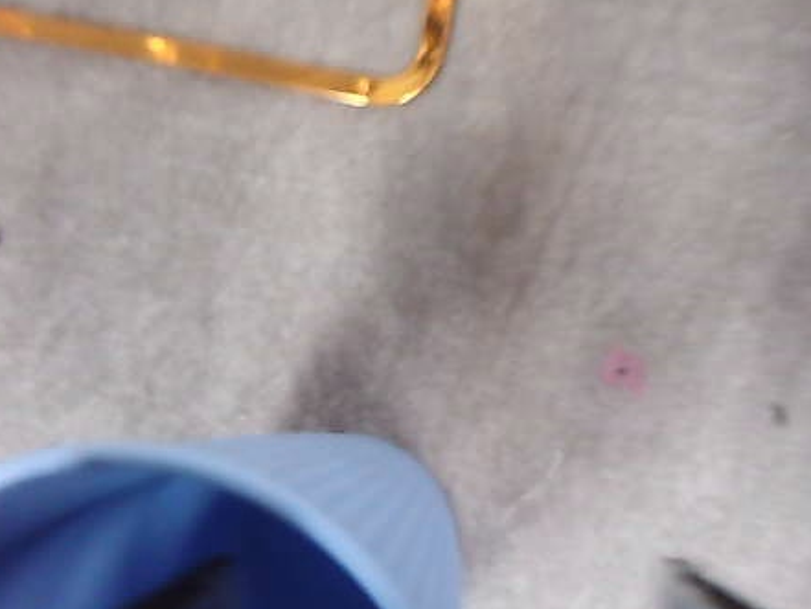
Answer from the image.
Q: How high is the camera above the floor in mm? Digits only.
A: 198
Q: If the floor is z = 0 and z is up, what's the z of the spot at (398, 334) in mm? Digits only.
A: 0
